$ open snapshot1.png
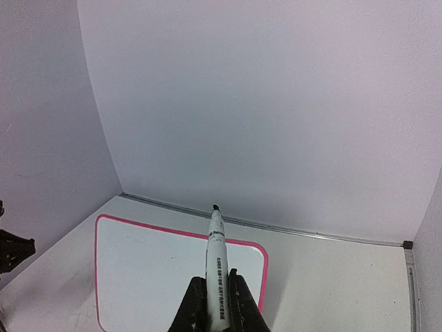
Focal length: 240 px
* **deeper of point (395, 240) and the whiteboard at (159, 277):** Point (395, 240).
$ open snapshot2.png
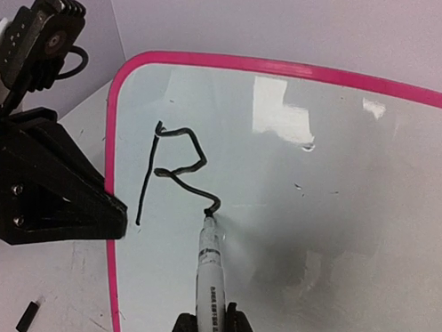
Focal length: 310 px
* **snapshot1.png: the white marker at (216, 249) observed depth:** 10.2 centimeters.
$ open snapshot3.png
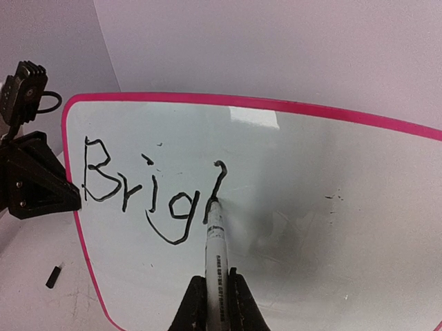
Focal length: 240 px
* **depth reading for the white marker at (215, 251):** 9.8 centimeters.
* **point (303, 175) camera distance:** 11.5 centimeters.
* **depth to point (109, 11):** 55.3 centimeters.
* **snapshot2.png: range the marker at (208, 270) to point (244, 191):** 3.6 centimeters.
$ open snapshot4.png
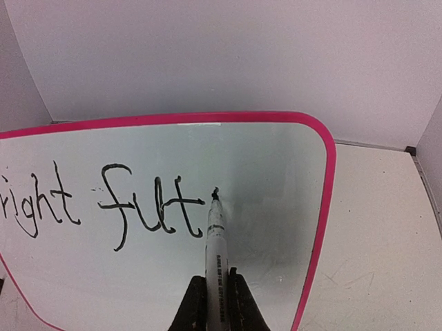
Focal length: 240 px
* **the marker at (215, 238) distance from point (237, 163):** 4.3 centimeters.
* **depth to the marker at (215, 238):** 10.5 centimeters.
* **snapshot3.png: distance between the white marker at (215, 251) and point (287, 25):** 45.6 centimeters.
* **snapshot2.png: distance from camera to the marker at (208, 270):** 10.2 centimeters.
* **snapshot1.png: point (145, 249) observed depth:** 38.2 centimeters.
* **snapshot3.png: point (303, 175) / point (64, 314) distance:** 39.5 centimeters.
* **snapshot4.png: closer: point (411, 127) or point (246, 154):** Point (246, 154).
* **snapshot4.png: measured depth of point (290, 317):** 16.3 centimeters.
